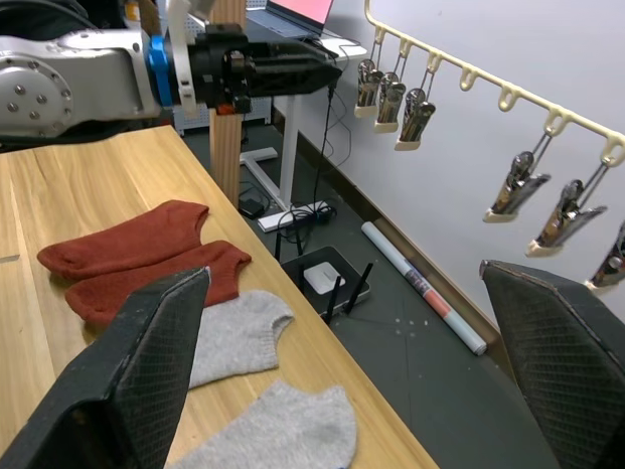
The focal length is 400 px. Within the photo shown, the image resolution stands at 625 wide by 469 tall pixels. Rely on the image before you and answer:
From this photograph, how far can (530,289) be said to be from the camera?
0.08 meters

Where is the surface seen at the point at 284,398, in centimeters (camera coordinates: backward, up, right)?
(-34.6, -14.5, -2.5)

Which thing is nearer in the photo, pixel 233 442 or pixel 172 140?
pixel 233 442

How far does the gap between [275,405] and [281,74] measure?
10.91 inches

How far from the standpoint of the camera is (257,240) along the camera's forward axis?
49.9 cm

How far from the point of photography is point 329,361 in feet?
1.25

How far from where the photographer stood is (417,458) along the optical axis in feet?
1.04

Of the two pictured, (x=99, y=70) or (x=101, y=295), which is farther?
(x=101, y=295)

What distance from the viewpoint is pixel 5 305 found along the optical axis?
0.39m

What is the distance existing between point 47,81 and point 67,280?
25.1 centimetres

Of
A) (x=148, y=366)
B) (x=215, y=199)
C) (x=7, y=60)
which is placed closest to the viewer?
(x=148, y=366)

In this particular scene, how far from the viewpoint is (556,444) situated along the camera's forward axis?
7.4 cm

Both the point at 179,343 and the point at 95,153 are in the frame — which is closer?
the point at 179,343

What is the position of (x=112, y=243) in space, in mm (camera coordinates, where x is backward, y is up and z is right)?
(-451, -10, -232)

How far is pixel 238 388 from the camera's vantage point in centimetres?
35.2

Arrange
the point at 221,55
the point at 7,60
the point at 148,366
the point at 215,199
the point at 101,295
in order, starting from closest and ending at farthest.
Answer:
the point at 148,366, the point at 7,60, the point at 221,55, the point at 101,295, the point at 215,199

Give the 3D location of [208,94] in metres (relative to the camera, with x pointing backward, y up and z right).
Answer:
(-0.297, 0.107, -0.079)

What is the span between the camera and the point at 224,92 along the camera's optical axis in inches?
11.84

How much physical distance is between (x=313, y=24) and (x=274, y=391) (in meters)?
1.26

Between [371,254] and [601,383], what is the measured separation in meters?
1.34

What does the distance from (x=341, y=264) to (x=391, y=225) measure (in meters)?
0.27

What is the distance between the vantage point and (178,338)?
8.3 centimetres

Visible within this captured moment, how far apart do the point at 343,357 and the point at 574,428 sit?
33.0 centimetres
